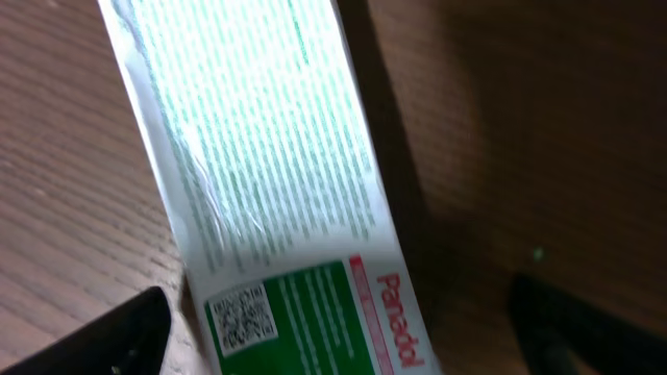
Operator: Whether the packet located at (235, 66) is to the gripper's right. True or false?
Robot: False.
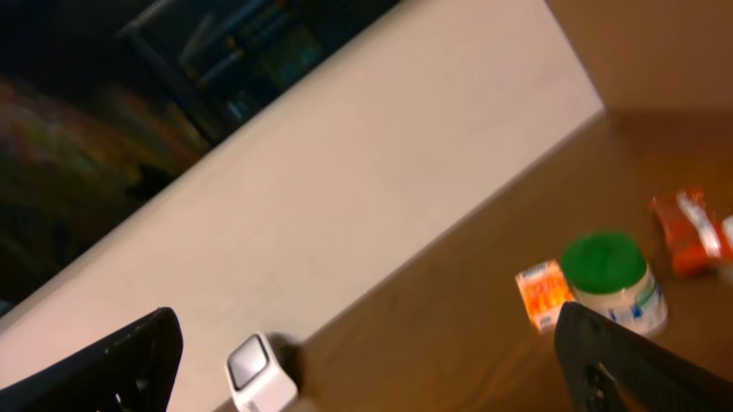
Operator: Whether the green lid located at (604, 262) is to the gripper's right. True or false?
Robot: True.
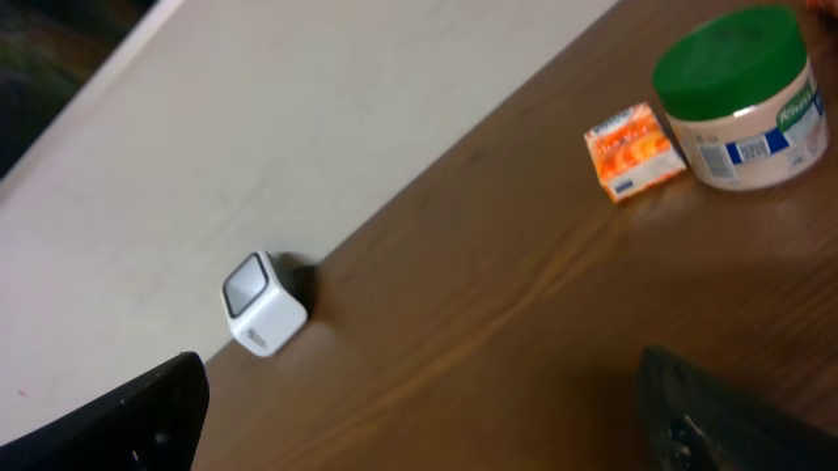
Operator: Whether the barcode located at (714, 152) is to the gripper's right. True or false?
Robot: True.
